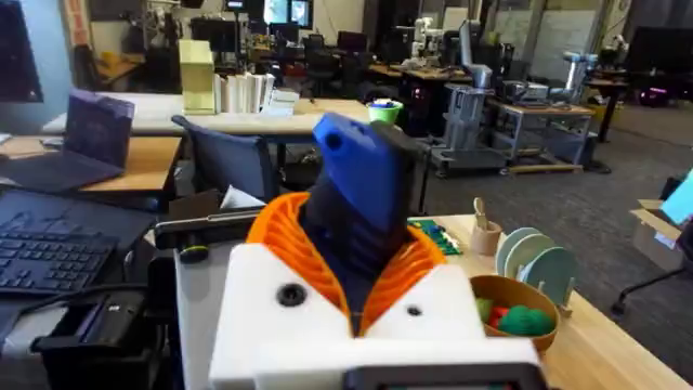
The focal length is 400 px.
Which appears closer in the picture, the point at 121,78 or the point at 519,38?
the point at 121,78

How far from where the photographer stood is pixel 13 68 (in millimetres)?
1412

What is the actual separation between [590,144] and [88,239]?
16.762 ft

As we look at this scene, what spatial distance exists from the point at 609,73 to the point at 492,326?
6.415 m

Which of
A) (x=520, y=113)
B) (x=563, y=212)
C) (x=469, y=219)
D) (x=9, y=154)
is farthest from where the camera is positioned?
(x=520, y=113)

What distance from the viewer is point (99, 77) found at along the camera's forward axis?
2885mm

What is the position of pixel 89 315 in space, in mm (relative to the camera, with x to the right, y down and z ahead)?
(-230, 111, 347)

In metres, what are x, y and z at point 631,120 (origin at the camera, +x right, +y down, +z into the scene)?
(4.350, -1.066, 6.134)

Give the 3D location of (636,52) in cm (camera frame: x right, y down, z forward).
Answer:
(399.8, -192.4, 555.1)

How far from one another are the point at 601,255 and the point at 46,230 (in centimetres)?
317.4

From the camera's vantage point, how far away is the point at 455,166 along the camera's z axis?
414.2 centimetres

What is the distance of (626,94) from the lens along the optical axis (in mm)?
5808

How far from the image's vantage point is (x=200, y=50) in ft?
7.451

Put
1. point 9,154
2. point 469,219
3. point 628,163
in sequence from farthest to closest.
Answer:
point 628,163, point 9,154, point 469,219

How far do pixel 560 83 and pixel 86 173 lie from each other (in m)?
4.947

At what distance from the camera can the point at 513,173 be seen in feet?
14.269

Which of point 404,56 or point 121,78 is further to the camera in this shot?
point 404,56

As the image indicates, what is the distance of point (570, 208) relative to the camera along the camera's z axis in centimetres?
357.2

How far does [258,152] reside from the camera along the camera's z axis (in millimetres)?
1276

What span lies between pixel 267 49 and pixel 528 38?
340.1 centimetres

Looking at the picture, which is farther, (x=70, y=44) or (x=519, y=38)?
(x=519, y=38)

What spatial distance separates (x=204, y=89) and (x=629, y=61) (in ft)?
19.553

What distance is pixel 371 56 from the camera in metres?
5.362
